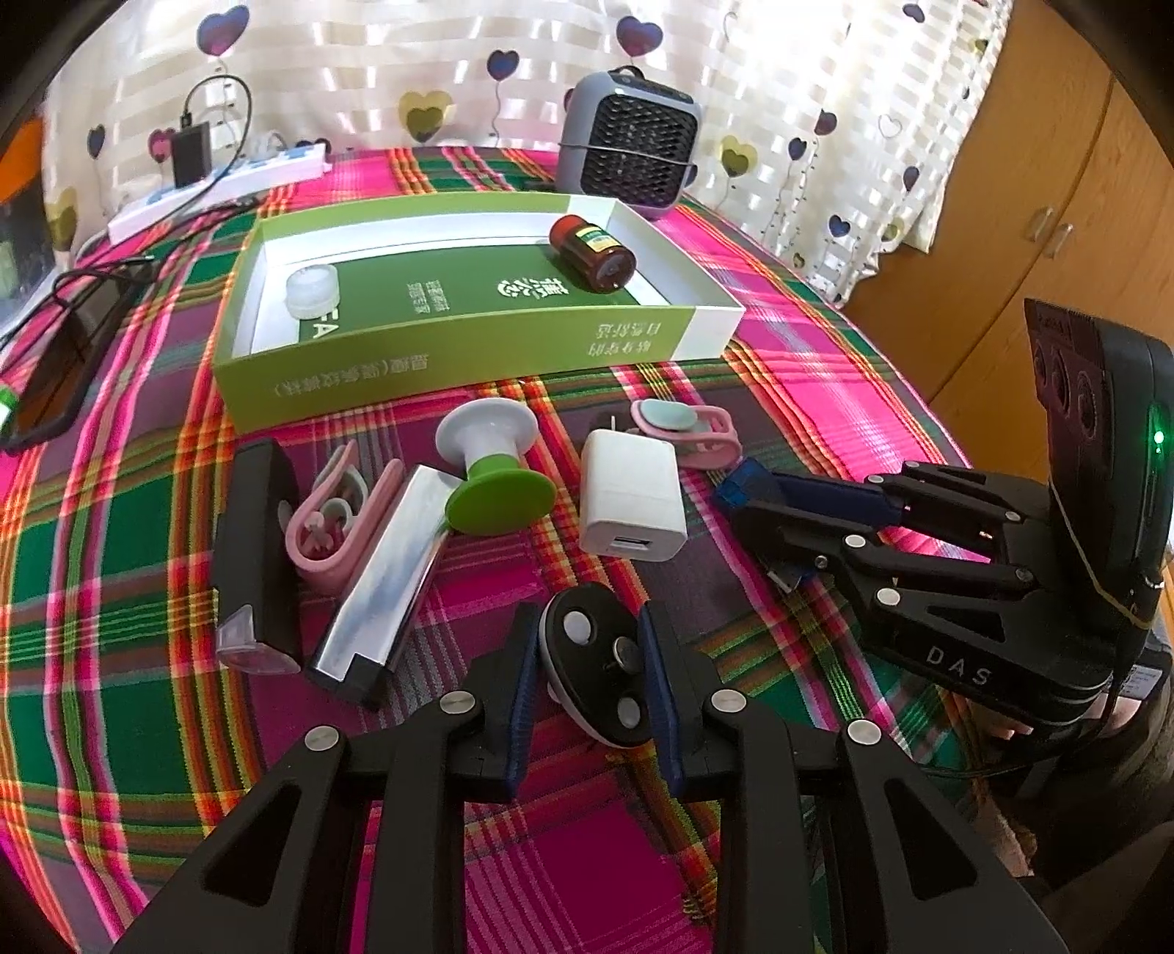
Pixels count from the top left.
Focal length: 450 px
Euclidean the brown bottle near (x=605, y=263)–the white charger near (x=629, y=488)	5.8 inches
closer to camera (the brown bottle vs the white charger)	the white charger
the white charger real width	1.3 inches
